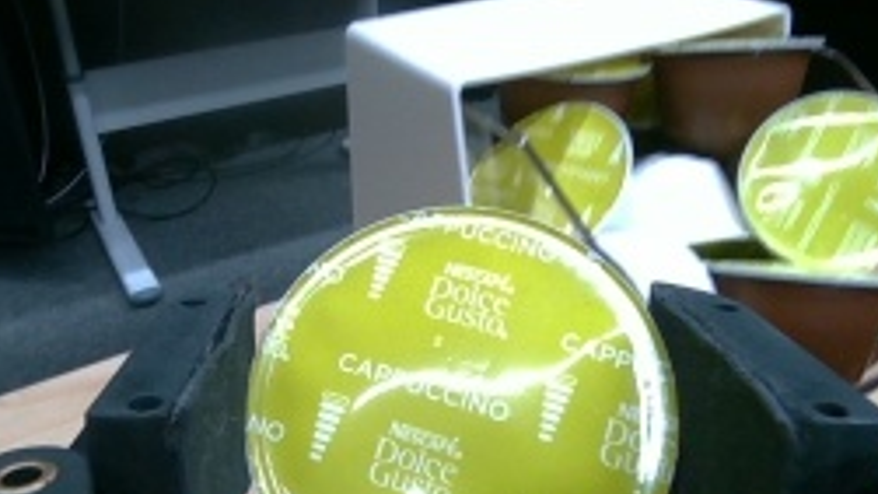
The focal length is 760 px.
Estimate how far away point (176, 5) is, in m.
1.699
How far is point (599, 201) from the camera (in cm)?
20.7
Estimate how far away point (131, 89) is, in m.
1.674
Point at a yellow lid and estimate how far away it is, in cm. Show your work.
Position in the image: (463, 415)
Opposite edges: (250, 422), (673, 422)
Size in pixels = 673 - 250 = 423 px
Physical size ≈ 4.9 cm
Depth = focal length * physical size / size in pixels = 760 * 4.9 / 423 = 8.8 cm
